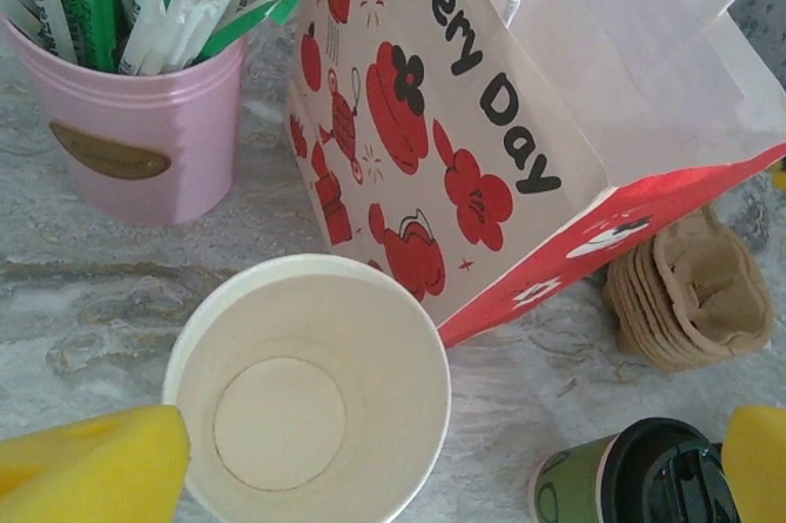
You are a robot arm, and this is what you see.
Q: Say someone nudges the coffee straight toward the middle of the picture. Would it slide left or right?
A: Left
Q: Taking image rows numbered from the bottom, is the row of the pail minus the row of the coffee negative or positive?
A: Positive
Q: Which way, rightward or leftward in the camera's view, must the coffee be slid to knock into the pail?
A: Leftward
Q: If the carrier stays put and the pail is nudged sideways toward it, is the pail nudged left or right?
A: Right
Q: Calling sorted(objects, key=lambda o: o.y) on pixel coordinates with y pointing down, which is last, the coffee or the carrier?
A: The coffee
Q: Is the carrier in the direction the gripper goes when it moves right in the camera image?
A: Yes
